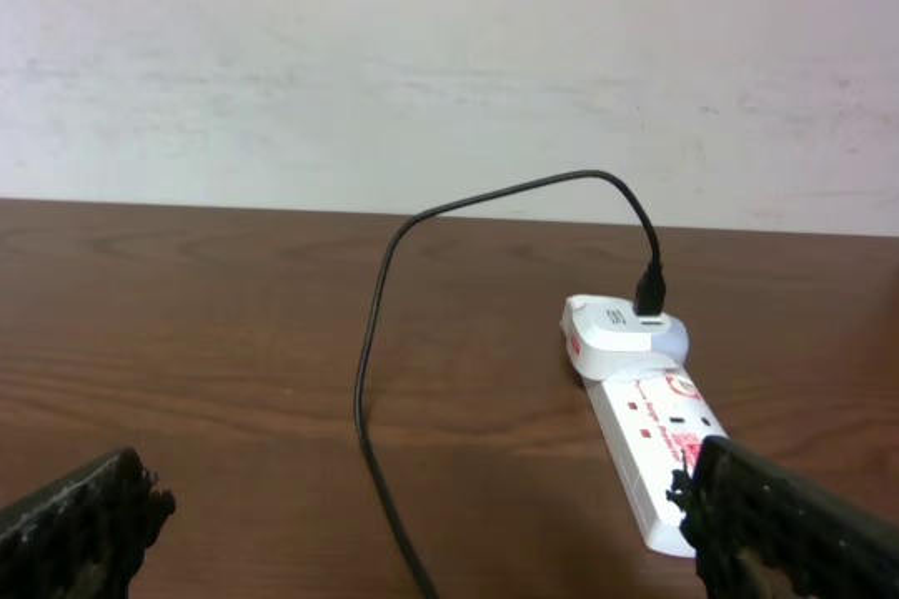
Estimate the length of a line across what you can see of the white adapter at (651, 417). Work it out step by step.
True size ≈ 6.6 cm
Opposite edges: (604, 437), (703, 397)
Size in pixels = √((703 − 604)² + (437 − 397)²) = 107 px
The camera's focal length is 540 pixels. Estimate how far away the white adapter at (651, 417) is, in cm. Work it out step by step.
Depth = focal length × true size / size in pixels = 540 × 6.6 / 107 = 33.3 cm
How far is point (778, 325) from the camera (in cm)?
44.3
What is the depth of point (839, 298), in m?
0.48
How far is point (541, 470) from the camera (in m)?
0.31
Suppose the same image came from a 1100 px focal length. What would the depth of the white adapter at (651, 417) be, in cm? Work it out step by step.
Depth = focal length × true size / size in pixels = 1100 × 6.6 / 107 = 67.9 cm
